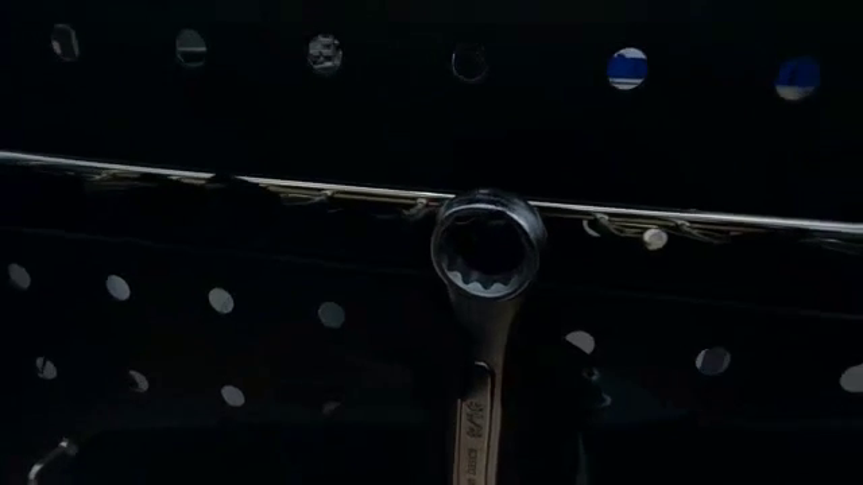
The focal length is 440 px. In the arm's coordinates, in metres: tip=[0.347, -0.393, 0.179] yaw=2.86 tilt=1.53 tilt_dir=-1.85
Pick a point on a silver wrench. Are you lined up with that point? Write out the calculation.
Silver wrench: at (482, 291)
Spot straight below the gripper: (476, 318)
Gap right in the picture ≈ 0.000 m
Gap up in the picture ≈ -0.009 m (measured in the arm's xy plane; from this camera angle, the point appears above the landing spot)
Picture right, in the arm's axes = (cos(yaw), sin(yaw)) = (cos(2.86), sin(2.86)) = (-0.961, 0.278)
Picture up, in the arm's axes = (-sin(yaw), cos(yaw)) = (-0.278, -0.961)
Move = gap right * picture right + gap up * picture up = 0.000 * (-0.961, 0.278) + (-0.009) * (-0.278, -0.961) = (0.003, 0.009) m
Goal = tip + move = (0.347, -0.393) + (0.003, 0.009) = (0.350, -0.384) m
Length of the move = sqrt(0.003^2 + 0.009^2) = 0.009 m
Lined up (within 0.02 m)? 0.009 < 0.02, so yes
